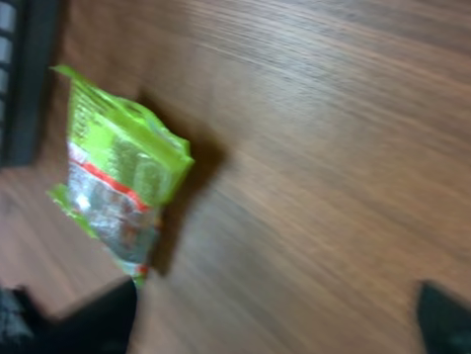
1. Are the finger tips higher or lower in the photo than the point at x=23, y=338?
In the photo, the finger tips appear higher than the point at x=23, y=338.
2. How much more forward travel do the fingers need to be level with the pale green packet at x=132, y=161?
Roughly 0.166 m ahead of the tips.
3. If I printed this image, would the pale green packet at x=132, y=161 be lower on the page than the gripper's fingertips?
No.
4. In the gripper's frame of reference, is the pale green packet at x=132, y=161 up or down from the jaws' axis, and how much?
The gripper should go 0.024 m down.
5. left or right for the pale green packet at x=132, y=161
Left, as far as I can tell.
